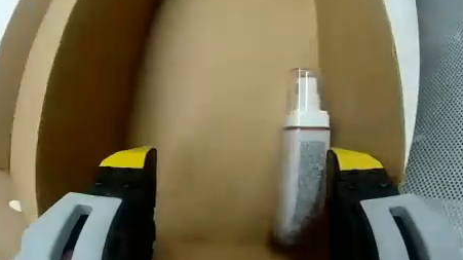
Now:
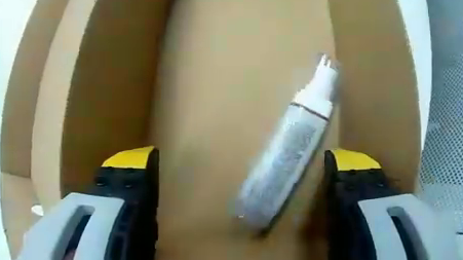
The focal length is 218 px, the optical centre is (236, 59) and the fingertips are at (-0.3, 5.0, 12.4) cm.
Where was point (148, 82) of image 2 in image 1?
[131, 80]
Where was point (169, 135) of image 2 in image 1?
[153, 133]
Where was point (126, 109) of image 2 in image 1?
[109, 106]
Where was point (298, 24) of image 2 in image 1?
[285, 28]
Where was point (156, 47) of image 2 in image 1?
[141, 45]
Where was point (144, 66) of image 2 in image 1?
[127, 64]
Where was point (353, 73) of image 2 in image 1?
[338, 79]
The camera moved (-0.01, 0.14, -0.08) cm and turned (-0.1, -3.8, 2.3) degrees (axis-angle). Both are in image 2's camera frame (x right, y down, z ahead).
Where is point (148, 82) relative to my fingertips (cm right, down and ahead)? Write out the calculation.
In image 1: (131, 80)
Lens distortion: too large to triangulate
Depth by eye ≈ 15.9 cm
Right of the camera ≈ -6.8 cm
Down from the camera ≈ 1.8 cm
From the fingertips = (right, down, depth) - fingertips = (-6.8, 1.8, 15.9) - (-0.3, 5.0, 12.4) = (-6.5, -3.2, 3.5) cm
Is that point where the fingertips would close? no
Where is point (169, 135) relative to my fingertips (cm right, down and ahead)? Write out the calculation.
In image 1: (153, 133)
Lens distortion: too large to triangulate
Depth by eye ≈ 15.2 cm
Right of the camera ≈ -5.0 cm
Down from the camera ≈ 5.7 cm
From the fingertips = (right, down, depth) - fingertips = (-5.0, 5.7, 15.2) - (-0.3, 5.0, 12.4) = (-4.7, 0.7, 2.8) cm
Is that point where the fingertips would close? no
